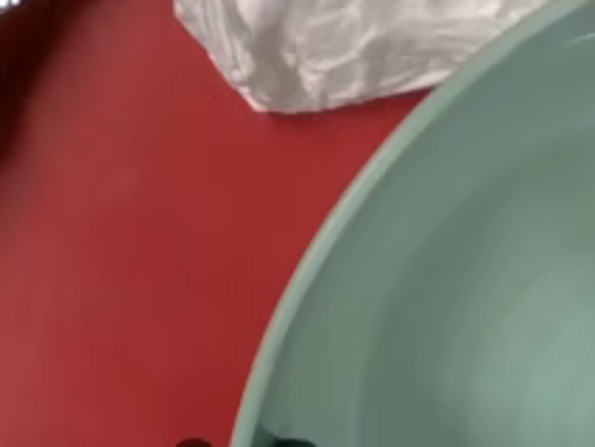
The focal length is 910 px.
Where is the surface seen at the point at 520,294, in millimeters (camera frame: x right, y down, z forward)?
(27, 8, 114)

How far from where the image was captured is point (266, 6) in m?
0.10

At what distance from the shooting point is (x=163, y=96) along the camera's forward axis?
4.84 inches

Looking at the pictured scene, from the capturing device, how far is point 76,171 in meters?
0.13

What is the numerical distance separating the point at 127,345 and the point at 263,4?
54mm

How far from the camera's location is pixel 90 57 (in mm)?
122

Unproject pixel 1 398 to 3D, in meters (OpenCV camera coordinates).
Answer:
(-0.043, 0.025, 0.132)

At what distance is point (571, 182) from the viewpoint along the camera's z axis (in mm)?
108

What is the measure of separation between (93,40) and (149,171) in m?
0.02

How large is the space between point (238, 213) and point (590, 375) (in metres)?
0.05

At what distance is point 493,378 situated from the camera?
0.12 m

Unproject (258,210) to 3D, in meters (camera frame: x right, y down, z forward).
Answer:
(-0.006, -0.002, 0.125)

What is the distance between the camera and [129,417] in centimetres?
13.2

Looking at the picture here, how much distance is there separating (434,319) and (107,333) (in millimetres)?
47

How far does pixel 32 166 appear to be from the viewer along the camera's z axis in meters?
0.13

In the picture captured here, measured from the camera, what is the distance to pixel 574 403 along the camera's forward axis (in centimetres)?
11.8
